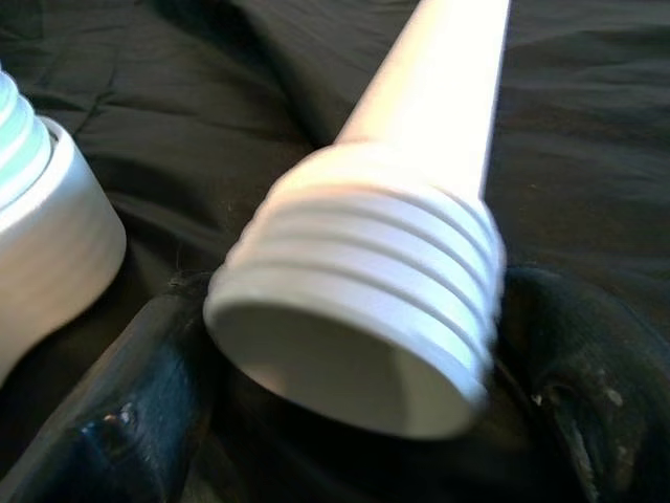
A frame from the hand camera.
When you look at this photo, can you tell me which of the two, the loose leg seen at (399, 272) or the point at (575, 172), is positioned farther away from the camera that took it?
The point at (575, 172) is more distant.

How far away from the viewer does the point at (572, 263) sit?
Maybe 10.1 centimeters.

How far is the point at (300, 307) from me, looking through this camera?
Roughly 5.8 centimeters.

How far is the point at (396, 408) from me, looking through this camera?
The camera is 7.1 centimeters from the point at (396, 408).

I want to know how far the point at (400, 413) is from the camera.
Looks like 7.2 centimeters.

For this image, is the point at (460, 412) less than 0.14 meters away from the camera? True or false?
true

